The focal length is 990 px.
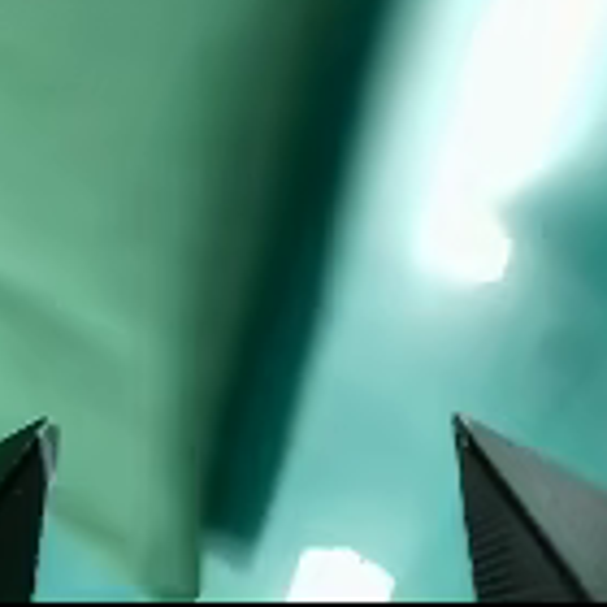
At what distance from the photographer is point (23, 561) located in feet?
0.493

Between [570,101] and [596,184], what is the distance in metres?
0.014

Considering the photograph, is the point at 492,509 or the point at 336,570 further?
the point at 336,570

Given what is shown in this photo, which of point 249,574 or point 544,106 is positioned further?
point 249,574

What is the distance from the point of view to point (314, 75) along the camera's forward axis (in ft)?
0.604

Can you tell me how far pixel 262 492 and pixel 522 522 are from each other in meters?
0.096

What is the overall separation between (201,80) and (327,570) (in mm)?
110

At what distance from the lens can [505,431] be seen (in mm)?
189

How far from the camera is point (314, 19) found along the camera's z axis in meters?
0.180

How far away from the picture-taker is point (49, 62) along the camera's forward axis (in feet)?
0.692

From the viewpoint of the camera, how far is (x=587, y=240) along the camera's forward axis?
0.170 m

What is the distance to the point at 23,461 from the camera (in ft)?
0.479

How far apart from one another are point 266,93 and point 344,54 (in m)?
0.018

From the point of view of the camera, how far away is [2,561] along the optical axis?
0.459ft

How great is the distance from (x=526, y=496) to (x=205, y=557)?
4.87 inches

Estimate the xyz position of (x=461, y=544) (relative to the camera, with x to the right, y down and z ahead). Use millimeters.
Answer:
(31, 48, 201)

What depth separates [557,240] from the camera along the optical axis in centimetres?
17.2

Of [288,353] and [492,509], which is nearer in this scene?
[492,509]

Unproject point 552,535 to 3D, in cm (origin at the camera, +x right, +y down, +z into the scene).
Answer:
(3.1, 2.9, 12.9)

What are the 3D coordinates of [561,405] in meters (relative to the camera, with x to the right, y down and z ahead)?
(0.045, 0.018, 0.182)
